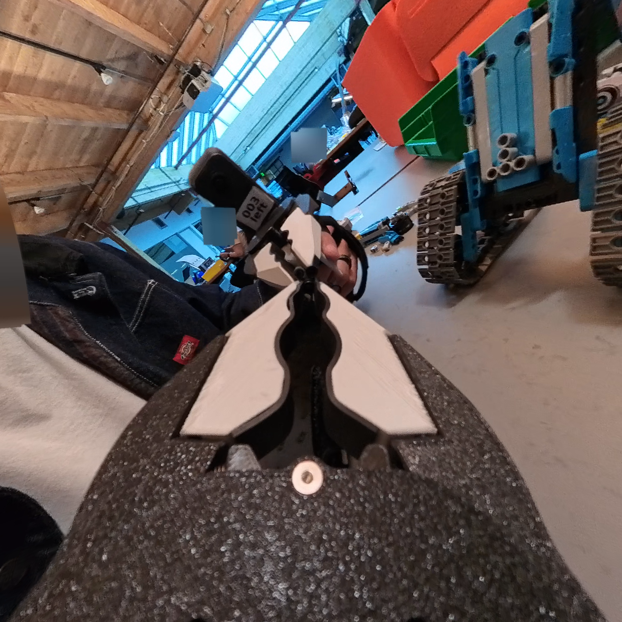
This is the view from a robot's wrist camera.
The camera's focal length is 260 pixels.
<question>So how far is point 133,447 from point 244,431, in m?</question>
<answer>0.025</answer>
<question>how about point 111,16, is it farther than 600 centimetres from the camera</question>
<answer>No</answer>
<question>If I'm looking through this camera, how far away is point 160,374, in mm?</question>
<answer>297</answer>
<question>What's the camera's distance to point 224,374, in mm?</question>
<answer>79</answer>
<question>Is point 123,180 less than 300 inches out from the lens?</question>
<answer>Yes</answer>
